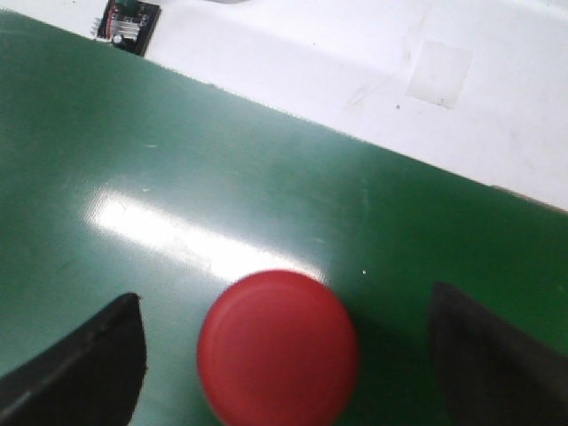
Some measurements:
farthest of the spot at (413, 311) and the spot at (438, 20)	The spot at (438, 20).
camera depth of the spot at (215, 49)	0.287 m.
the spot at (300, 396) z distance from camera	0.106 m.
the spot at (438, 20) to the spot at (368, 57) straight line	0.052 m.
